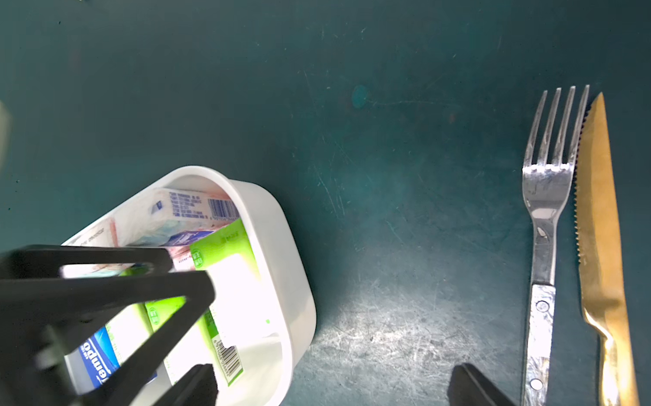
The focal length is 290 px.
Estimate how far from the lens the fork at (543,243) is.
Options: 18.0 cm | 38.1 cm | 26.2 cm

18.0 cm

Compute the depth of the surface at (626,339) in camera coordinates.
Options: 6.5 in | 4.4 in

6.5 in

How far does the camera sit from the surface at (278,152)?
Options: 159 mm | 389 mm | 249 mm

249 mm

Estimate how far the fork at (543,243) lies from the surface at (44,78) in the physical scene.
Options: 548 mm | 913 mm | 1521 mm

548 mm

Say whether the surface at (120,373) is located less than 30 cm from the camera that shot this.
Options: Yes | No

Yes

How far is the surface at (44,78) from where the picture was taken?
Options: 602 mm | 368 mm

368 mm

